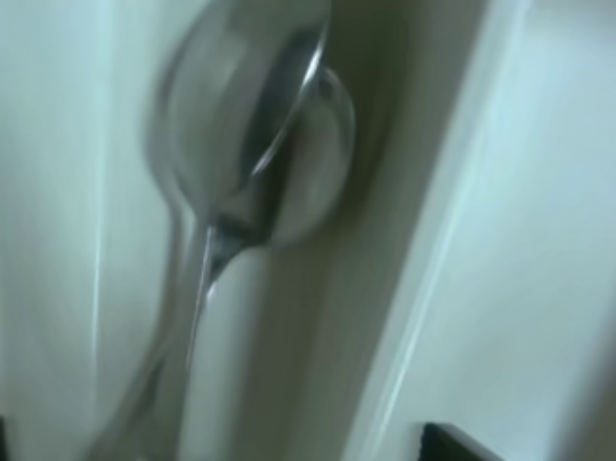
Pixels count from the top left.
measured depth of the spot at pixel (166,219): 18.8 centimeters.
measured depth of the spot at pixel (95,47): 16.1 centimeters.
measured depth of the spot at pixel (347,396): 21.1 centimeters.
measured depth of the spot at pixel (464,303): 19.4 centimeters.
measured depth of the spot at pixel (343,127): 17.0 centimeters.
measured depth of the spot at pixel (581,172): 17.5 centimeters.
